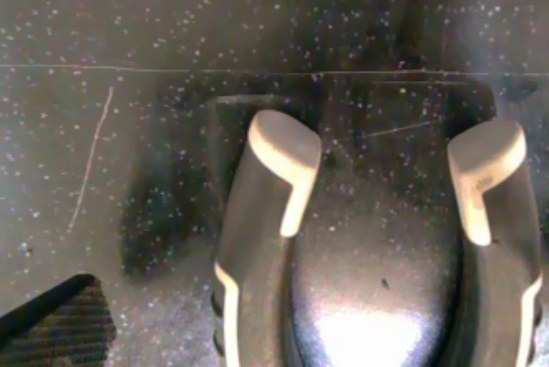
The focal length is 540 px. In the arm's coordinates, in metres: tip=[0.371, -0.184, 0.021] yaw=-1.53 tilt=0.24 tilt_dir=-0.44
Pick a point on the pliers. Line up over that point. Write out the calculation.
Pliers: at (271, 249)
Going straight down, the gripper lands at: (354, 283)
Error right in the image ≈ -0.013 m
Error up in the image ≈ 0.017 m
Image right, in the arm's axes = (cos(yaw), sin(yaw)) = (cos(-1.53), sin(-1.53)) = (0.041, -0.999)
Image up, in the arm's axes = (-sin(yaw), cos(yaw)) = (0.999, 0.041)
Move = error right × image right + error up × image up = -0.013 × (0.041, -0.999) + 0.017 × (0.999, 0.041) = (0.016, 0.014) m
Target = tip + move = (0.371, -0.184) + (0.016, 0.014) = (0.387, -0.170) m
Distance to move = √(0.016² + 0.014²) = 0.021 m
Lined up before moving (within 0.02 m)? 0.021 ≥ 0.02, so no
